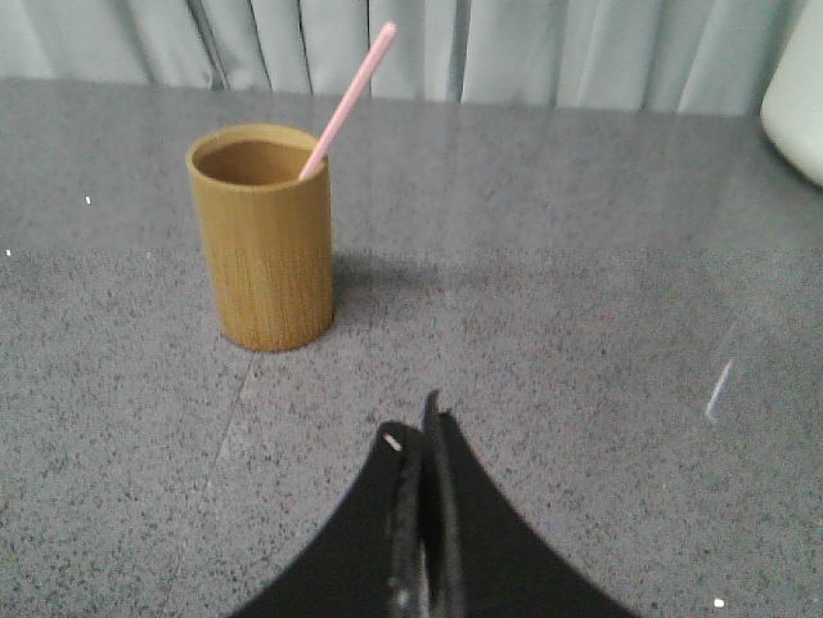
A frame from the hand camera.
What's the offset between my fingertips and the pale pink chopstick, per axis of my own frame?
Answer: left by 36 millimeters, up by 50 millimeters, forward by 256 millimeters
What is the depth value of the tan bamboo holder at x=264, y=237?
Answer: roughly 366 millimeters
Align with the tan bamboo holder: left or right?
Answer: left
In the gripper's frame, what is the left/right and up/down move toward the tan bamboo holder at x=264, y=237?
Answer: left by 88 millimeters, down by 27 millimeters
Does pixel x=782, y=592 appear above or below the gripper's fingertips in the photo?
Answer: below
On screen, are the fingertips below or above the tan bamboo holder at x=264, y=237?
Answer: below
